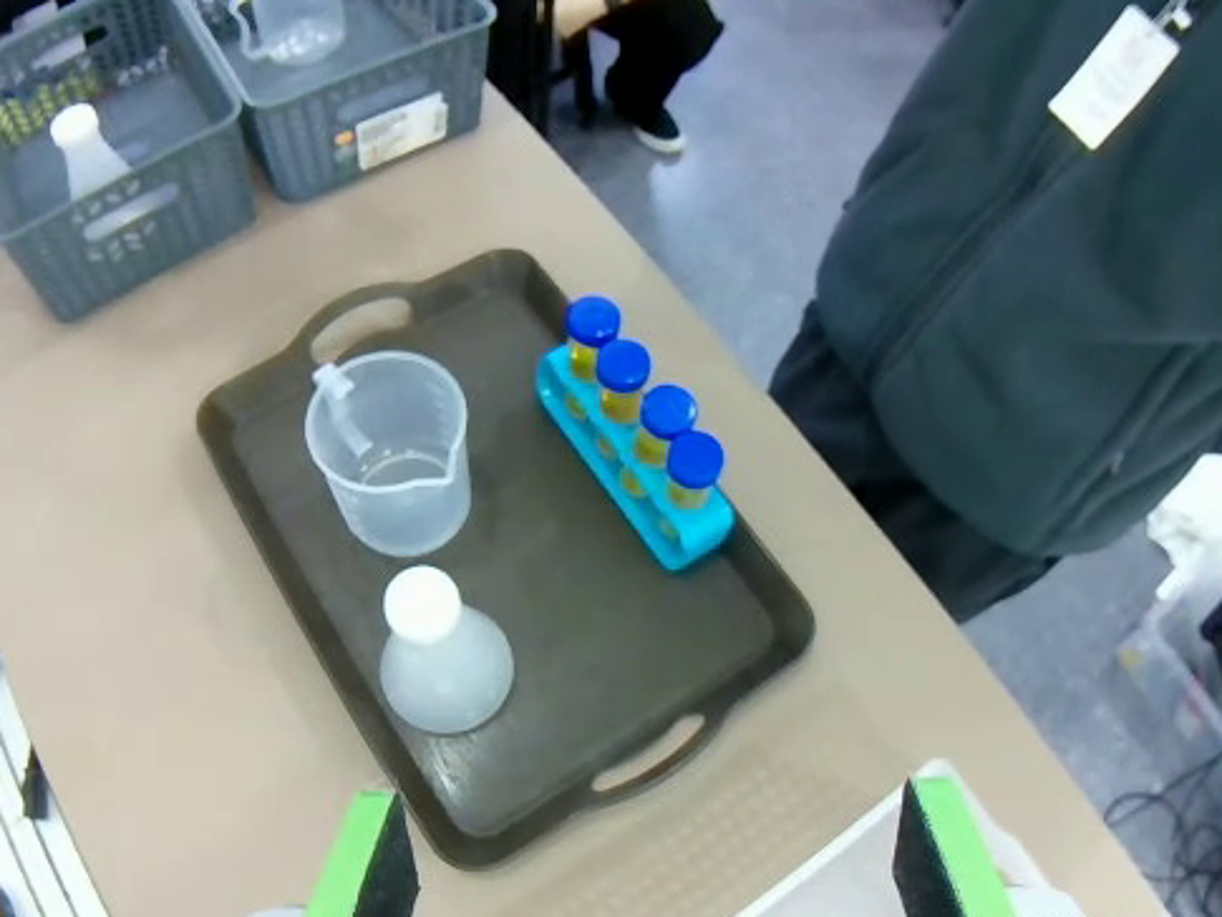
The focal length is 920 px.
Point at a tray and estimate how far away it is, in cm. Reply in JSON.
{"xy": [636, 656], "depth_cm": 59.6}
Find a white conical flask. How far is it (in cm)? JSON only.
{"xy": [447, 656], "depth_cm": 48.5}
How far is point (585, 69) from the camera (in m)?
1.911
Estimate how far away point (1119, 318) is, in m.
0.506
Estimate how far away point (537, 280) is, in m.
0.686
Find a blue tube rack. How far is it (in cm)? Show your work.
Position in the image: (681, 535)
Edges: (555, 347), (709, 553)
Apparent size = √((709 − 555)² + (553 − 347)²) = 257 px
Physical size ≈ 17.7 cm
Depth = focal length × physical size ÷ apparent size = 920 × 17.7 ÷ 257 = 63.4 cm
